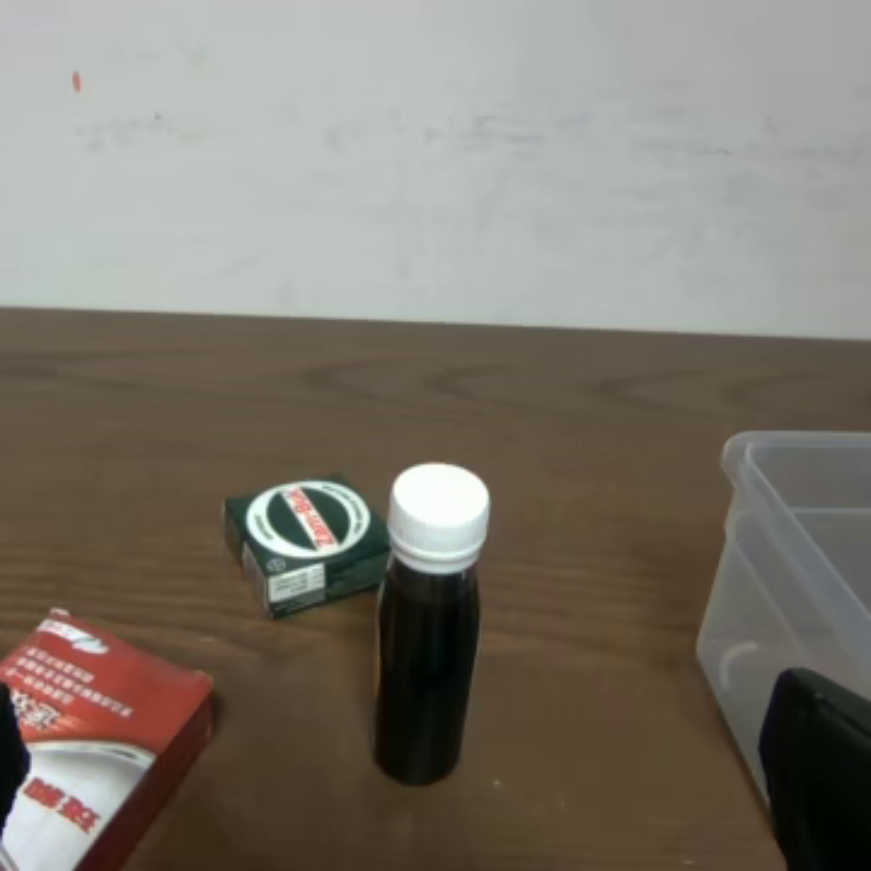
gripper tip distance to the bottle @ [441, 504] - 13.6cm
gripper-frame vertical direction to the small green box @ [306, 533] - down
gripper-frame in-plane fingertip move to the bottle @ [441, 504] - 2.0cm right, 4.6cm down
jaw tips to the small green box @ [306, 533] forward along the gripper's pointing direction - 22.4cm
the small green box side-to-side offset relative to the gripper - 3.0cm left
